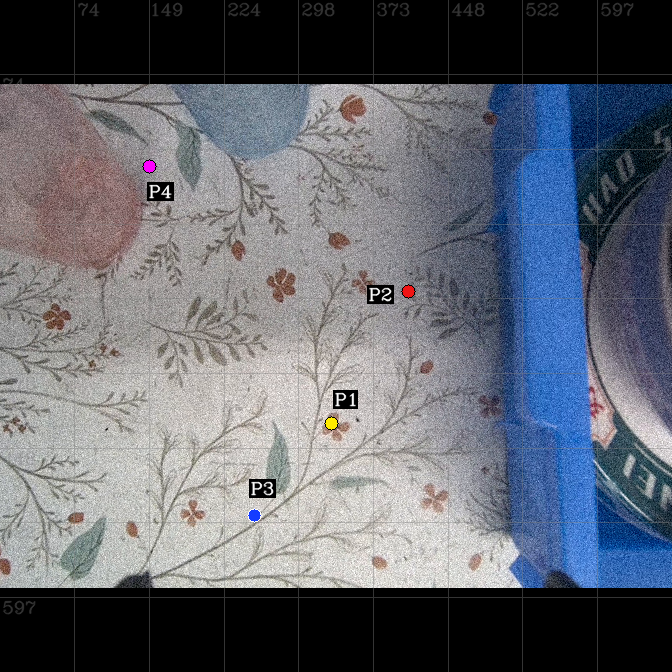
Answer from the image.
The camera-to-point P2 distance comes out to 25.3 centimetres.
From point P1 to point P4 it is 17.4 centimetres.
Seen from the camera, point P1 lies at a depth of 24.6 centimetres.
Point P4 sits 26.8 centimetres from the camera.
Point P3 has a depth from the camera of 24.2 centimetres.
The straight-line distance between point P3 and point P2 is 14.0 centimetres.
